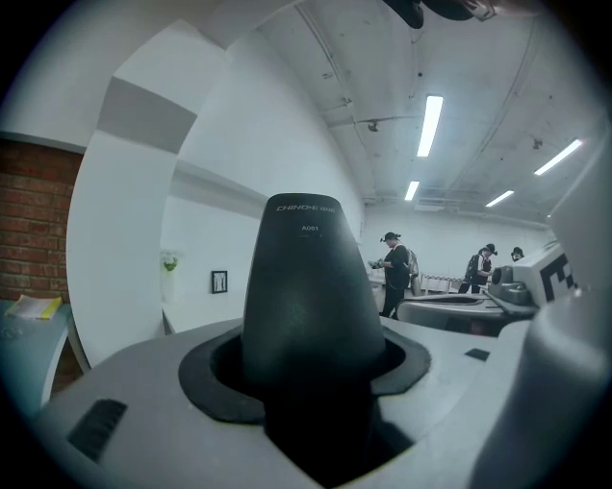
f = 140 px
What's the camera depth reading for the point at [189, 162]? Roughly is fine. about 2 ft
what is distance of the point at [172, 235] to the camera
Roughly is fine. about 2 ft
Any idea how far the point at [384, 118] is from the point at [189, 162]? Roughly is fine. about 8 ft
Is the distance from the camera to the point at [405, 187] greater than the distance to the point at [388, 204]? Return a boolean. false
how far away is the point at [422, 224] from the camera in this shot
Roughly is fine. about 12 ft
How much is the distance from the point at [405, 187] to the point at [172, 235]? Roughly is fine. about 16 ft
